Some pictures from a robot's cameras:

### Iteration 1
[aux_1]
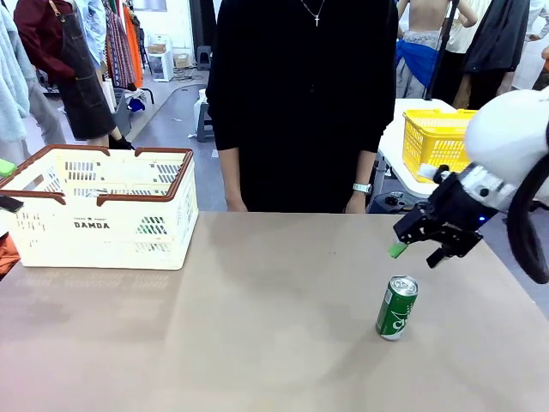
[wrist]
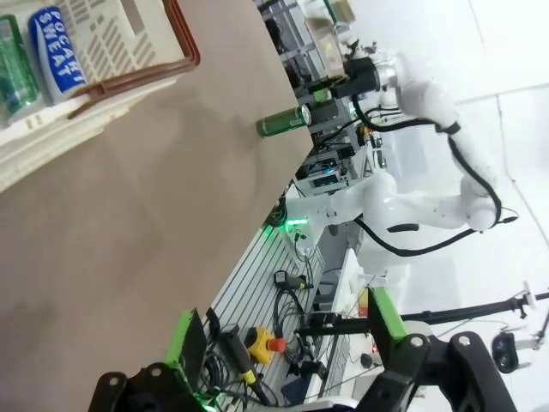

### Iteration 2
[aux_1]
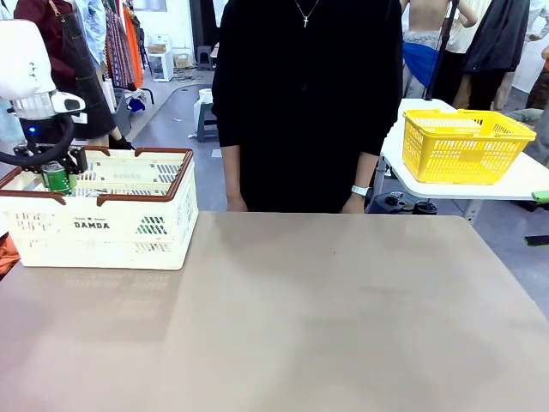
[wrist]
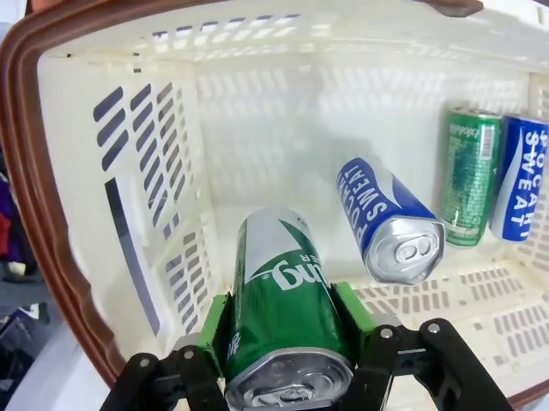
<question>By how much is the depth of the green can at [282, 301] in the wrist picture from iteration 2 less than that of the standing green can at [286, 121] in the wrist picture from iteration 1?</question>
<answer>62.9cm.</answer>
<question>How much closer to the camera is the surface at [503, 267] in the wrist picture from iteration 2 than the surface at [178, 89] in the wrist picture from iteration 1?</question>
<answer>23.7cm.</answer>
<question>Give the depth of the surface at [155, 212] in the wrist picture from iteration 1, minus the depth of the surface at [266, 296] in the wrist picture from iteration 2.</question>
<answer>33.6cm.</answer>
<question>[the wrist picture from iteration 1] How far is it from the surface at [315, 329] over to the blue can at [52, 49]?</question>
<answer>81.3cm.</answer>
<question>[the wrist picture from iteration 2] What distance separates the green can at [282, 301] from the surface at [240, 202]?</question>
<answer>19.1cm.</answer>
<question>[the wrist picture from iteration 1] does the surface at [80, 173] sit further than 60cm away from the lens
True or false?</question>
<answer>False.</answer>
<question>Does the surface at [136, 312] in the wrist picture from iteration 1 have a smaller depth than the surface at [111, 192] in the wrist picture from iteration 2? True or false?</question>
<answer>False.</answer>
